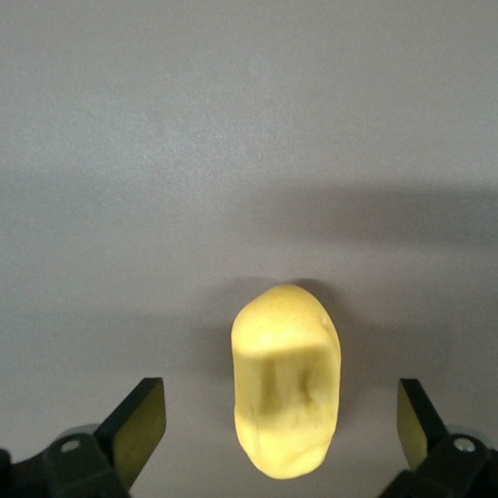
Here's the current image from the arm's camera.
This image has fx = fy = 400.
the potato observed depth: 17.0 cm
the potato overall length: 8.5 cm
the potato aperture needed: 4.7 cm
